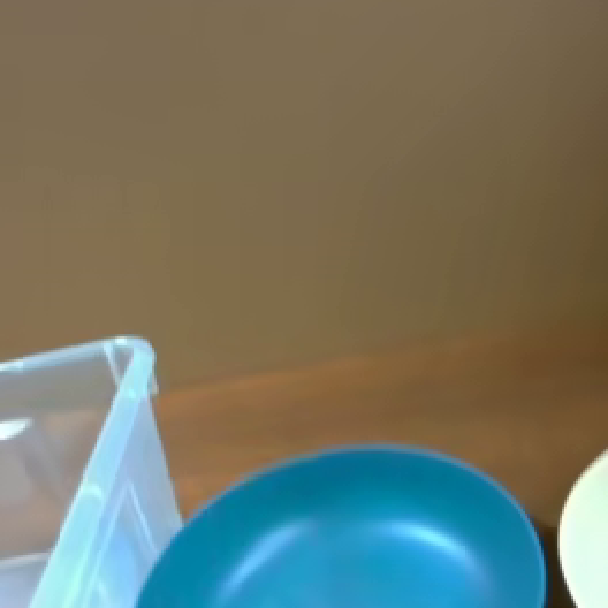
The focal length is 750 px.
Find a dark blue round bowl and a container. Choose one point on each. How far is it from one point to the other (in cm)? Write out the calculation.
Dark blue round bowl: pixel (346, 590), depth ≈ 40.6 cm
Container: pixel (3, 454), depth ≈ 47.1 cm
Gap across the image ≈ 22.2 cm
Depth gap = 47.1 − 40.6 = 6.5 cm
Total distance = √(gap across the image² + depth gap²) = √(22.2² + 6.5²) = 23.1 cm
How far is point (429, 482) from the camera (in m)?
0.422
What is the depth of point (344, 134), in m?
0.579
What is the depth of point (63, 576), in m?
0.271
